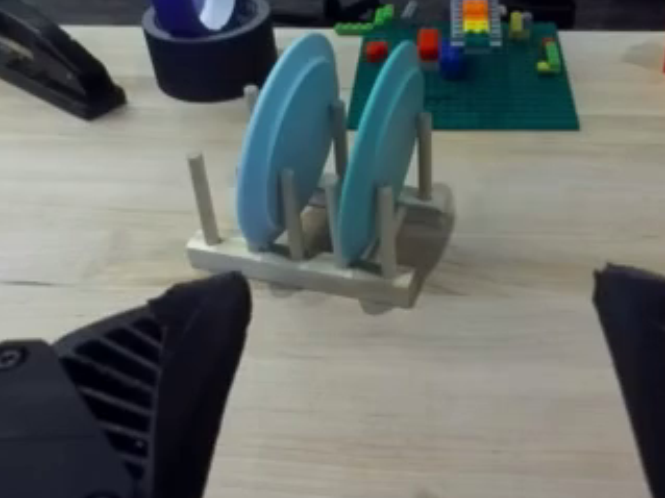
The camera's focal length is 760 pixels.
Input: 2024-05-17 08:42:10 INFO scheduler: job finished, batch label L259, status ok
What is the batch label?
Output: L259
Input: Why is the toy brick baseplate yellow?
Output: It isn't yellow; it's green.
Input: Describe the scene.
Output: A light wooden table holds a small wooden rack with two blue-toned plates standing in it. Behind it are a green baseplate with colourful toy bricks, a roll of dark tape and a black object at the left. Dark gripper fingers show at the lower left and right edges.
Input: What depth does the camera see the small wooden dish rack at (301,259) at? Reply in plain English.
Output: Around 40.5 cm.
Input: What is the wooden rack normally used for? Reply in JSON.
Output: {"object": "wooden rack", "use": "holding plates upright for drying or storage"}
